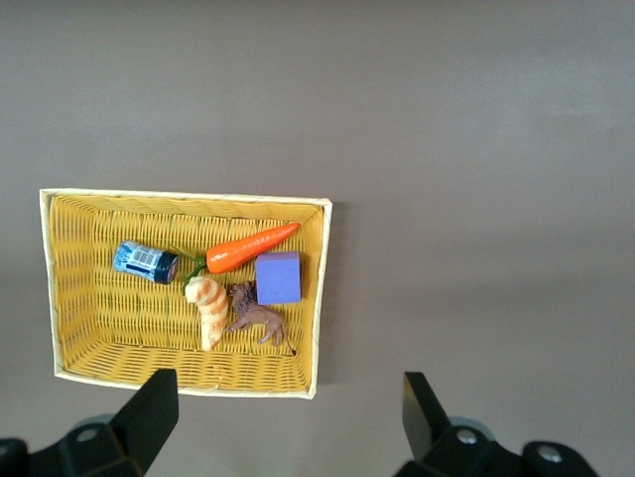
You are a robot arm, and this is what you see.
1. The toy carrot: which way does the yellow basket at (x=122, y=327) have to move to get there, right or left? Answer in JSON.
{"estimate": "right"}
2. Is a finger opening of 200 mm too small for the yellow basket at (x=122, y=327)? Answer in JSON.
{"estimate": true}
